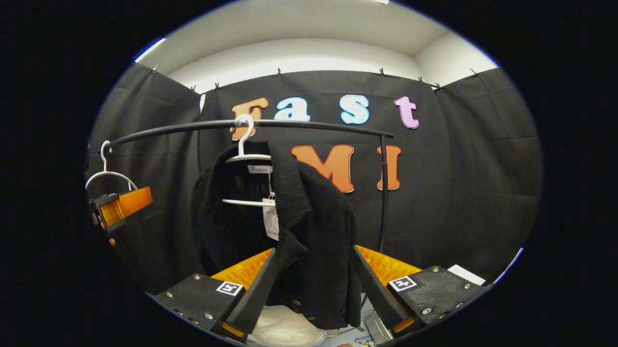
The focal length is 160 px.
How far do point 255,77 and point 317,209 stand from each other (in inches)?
55.36

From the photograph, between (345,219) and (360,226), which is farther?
(360,226)

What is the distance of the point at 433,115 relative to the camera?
33.37 inches

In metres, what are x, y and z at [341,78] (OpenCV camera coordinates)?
(0.240, -0.874, 0.945)

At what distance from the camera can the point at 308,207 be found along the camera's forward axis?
23.5 cm

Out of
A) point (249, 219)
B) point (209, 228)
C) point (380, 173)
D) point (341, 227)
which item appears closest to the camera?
point (341, 227)

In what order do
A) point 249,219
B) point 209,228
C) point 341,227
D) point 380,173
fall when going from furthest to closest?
point 380,173 → point 249,219 → point 209,228 → point 341,227

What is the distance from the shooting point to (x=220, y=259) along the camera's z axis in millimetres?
278

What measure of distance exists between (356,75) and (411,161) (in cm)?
86.5

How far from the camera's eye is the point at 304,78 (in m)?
0.971

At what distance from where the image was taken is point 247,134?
29.3cm

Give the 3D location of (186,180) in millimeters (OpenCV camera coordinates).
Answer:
(-904, 28, 846)

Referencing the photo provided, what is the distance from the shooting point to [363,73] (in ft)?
3.026

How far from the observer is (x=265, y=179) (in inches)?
12.22

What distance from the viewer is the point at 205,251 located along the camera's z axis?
0.904ft

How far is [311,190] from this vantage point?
0.248 meters

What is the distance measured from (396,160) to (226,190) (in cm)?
97.8

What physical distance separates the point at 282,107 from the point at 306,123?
0.780m

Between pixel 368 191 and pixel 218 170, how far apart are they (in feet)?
2.827

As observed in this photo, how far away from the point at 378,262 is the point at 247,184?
302mm

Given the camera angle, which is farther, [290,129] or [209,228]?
[290,129]

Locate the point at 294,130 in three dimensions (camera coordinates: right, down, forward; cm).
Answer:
(-10.7, -34.9, 97.5)

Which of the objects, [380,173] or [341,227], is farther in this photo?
[380,173]
